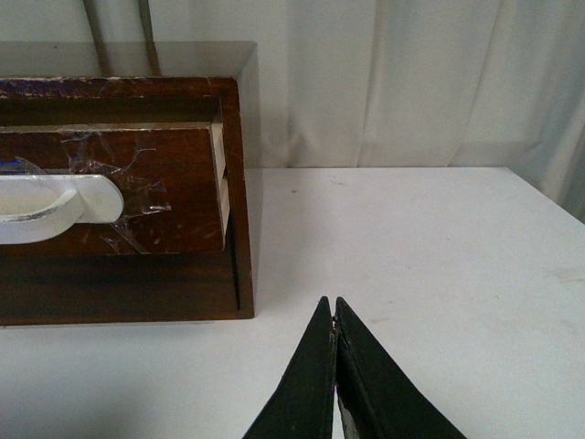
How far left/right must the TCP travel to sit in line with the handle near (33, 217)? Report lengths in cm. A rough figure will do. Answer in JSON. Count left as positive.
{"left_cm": 13}
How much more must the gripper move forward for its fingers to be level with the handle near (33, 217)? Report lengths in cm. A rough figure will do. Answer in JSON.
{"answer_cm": 7}
